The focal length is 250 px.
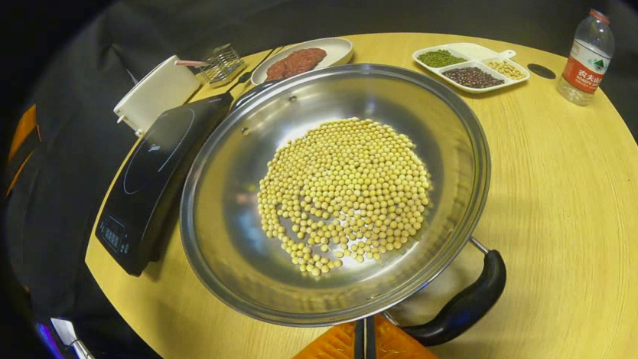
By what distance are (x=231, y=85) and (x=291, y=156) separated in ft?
1.352

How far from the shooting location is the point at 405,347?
0.275 ft

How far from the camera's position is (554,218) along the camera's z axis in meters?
0.145

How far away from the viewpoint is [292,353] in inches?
6.42

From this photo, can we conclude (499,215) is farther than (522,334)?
Yes

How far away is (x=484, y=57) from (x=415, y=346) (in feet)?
1.542

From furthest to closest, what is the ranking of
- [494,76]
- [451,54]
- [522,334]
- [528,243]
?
[451,54]
[494,76]
[528,243]
[522,334]

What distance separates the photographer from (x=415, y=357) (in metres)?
0.074

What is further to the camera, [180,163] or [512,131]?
[180,163]

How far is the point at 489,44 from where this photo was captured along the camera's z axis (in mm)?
358

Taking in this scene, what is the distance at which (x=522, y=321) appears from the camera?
110 millimetres

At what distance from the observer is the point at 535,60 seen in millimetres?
293

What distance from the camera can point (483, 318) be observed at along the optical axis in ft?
0.417

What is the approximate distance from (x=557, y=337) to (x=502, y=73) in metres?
0.402

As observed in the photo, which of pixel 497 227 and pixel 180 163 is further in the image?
pixel 180 163

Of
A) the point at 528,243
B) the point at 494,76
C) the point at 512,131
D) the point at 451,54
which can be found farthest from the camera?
the point at 451,54

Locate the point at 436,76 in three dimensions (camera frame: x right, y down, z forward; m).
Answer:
(0.167, -0.188, 0.317)

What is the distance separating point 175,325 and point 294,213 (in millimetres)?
233

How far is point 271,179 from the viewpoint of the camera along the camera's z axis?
25.2 cm

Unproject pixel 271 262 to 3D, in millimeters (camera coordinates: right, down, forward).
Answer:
(-42, 76, 193)

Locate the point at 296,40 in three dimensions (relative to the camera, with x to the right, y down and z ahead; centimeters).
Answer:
(-8.5, -43.9, 58.4)

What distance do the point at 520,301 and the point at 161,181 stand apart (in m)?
0.436

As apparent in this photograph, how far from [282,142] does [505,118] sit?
27.0cm
